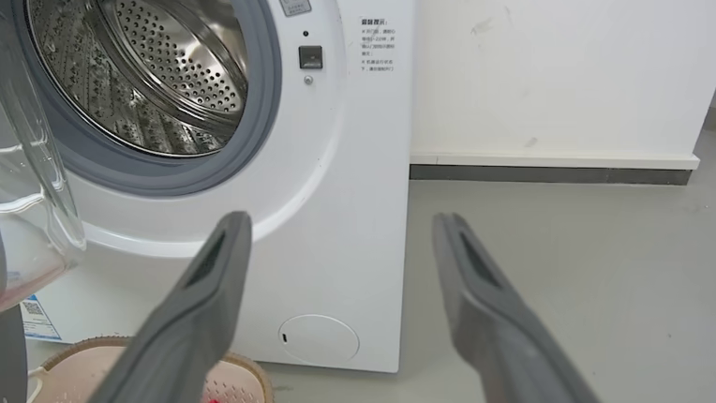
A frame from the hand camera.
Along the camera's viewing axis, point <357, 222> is 0.527 metres out.
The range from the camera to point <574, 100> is 1.050 metres.
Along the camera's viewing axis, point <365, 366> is 0.678 metres out.
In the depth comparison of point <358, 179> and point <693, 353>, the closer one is point <358, 179>.
